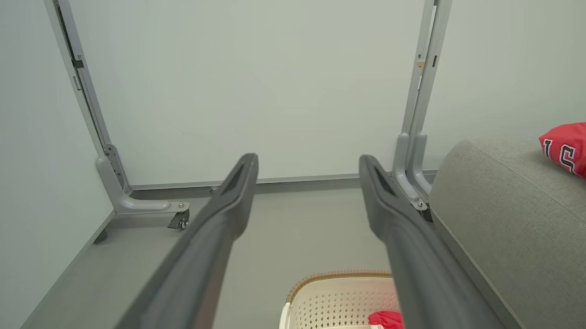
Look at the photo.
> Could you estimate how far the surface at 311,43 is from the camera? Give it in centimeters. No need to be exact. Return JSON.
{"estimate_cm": 71}
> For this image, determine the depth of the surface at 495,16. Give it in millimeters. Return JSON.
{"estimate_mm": 706}
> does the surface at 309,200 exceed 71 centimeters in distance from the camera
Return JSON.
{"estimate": true}
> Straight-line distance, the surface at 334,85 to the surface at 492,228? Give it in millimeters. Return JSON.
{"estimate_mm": 538}
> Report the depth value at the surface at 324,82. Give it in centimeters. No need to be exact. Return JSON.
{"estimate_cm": 77}
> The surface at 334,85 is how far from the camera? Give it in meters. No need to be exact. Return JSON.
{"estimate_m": 0.77}
